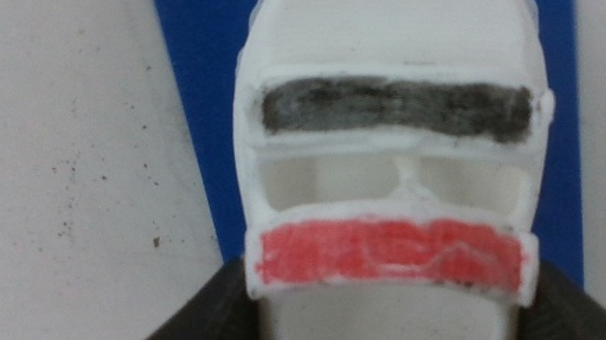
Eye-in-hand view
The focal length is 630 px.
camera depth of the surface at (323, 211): 4 in
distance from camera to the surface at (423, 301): 4 in
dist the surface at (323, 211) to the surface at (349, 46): 1 in
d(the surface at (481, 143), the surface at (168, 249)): 4 in
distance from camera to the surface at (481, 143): 4 in
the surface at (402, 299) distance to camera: 4 in
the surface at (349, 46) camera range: 4 in
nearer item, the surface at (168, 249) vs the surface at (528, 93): the surface at (528, 93)
